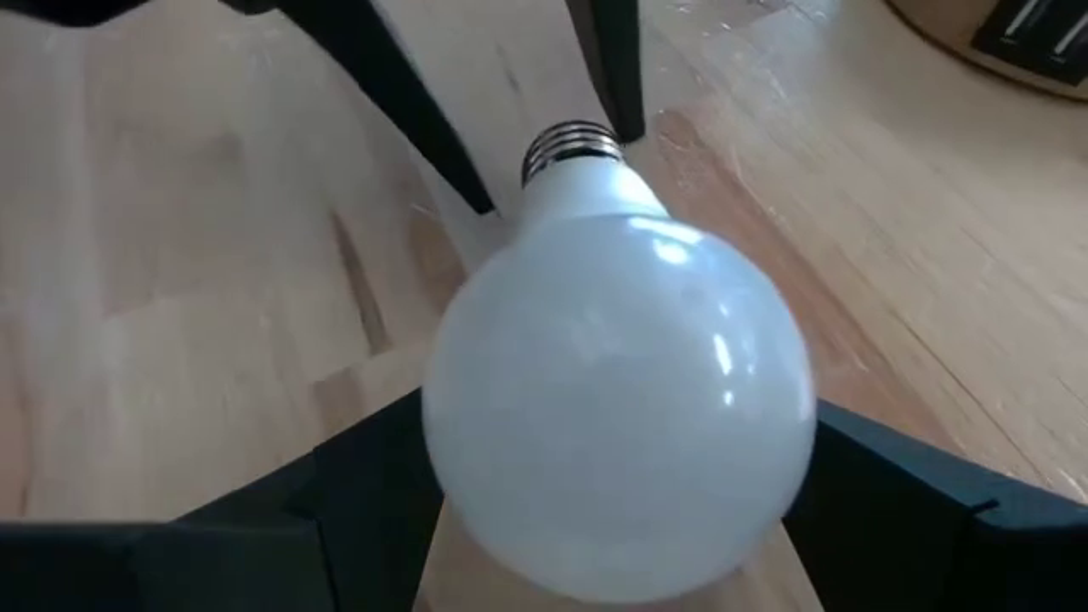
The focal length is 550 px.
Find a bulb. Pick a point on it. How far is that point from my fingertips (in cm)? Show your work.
Where the fingertips would meet: at (607, 400), depth: about 10.9 cm
Bulb: at (621, 400), depth: about 6.3 cm
Ahead = object depth - fingertip depth = 6.3 - 10.9 = -4.6 cm
Right of the fingertips: about -0.3 cm
Down from the fingertips: about -0.8 cm
Distance = sqrt(ahead^2 + right^2 + down^2) = sqrt((-4.6)^2 + (-0.3)^2 + (-0.8)^2) = 4.7 cm
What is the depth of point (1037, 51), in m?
0.141
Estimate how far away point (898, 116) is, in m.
0.149
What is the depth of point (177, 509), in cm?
11.2
